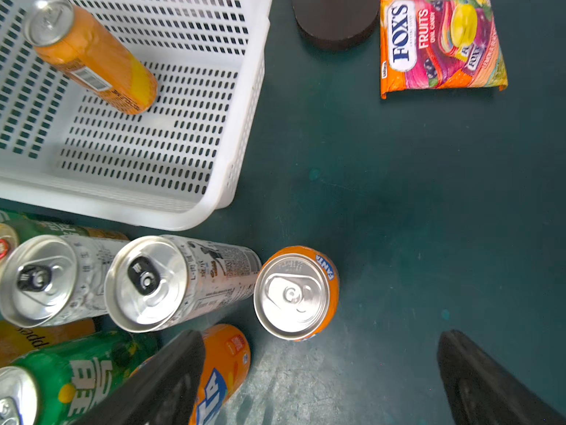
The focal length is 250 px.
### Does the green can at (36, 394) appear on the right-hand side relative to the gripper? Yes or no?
no

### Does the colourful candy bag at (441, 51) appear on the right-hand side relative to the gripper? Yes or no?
yes

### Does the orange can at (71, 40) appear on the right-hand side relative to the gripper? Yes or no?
no

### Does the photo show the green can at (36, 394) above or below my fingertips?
below

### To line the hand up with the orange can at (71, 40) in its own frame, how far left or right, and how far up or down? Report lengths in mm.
left 245 mm, up 116 mm

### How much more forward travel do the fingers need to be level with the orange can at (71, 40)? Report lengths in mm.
222 mm

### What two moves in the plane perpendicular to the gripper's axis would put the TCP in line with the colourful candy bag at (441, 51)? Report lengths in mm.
right 153 mm, up 112 mm

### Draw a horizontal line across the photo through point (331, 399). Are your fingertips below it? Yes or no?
no

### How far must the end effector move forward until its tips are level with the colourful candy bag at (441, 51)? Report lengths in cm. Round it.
29 cm

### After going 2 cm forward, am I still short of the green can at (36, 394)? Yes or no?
yes

